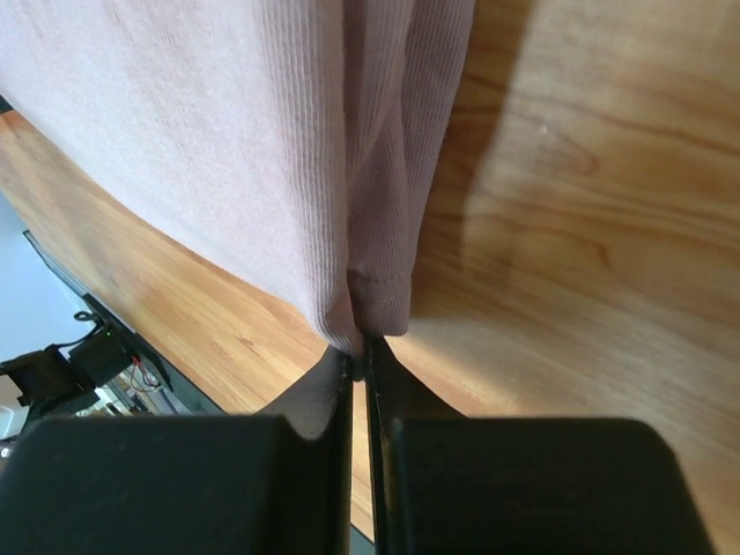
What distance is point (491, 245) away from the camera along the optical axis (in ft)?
0.34

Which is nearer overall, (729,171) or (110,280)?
(729,171)

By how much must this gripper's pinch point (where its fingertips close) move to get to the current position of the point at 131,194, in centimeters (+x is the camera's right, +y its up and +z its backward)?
(-10.8, 5.8, -5.8)

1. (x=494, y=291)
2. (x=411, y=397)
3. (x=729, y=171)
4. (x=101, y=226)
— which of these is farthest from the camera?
(x=101, y=226)

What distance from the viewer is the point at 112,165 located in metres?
0.20

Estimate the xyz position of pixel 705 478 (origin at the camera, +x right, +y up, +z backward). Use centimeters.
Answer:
(7.9, -4.7, -10.3)

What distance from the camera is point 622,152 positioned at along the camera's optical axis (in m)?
0.07

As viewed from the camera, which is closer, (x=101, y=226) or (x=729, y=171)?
(x=729, y=171)

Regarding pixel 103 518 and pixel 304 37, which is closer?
pixel 103 518

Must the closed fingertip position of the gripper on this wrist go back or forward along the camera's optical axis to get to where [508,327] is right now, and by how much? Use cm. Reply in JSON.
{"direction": "back", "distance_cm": 3.2}

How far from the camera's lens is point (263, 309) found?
0.22 metres

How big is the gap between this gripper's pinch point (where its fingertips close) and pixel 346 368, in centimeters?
4.2

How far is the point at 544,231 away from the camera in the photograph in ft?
0.30

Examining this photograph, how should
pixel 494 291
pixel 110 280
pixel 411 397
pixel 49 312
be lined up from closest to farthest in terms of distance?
1. pixel 411 397
2. pixel 494 291
3. pixel 110 280
4. pixel 49 312

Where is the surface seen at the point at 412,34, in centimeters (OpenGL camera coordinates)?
(0.9, 4.5, -8.2)

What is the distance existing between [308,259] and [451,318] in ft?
0.15

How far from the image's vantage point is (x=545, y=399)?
0.405 feet

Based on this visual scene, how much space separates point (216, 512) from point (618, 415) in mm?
112

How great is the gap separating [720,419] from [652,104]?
0.07 metres

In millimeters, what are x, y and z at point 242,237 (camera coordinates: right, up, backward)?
(-43, 13, -158)

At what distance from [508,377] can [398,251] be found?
5.0 centimetres

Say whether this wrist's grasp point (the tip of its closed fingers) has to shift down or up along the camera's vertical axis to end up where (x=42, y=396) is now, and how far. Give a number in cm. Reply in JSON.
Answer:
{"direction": "down", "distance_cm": 11.9}

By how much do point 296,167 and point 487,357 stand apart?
77mm

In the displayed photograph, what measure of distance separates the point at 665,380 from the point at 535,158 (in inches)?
2.19

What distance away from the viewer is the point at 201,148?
0.14 m

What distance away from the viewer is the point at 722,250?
2.87 inches

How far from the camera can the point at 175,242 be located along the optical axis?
0.833ft
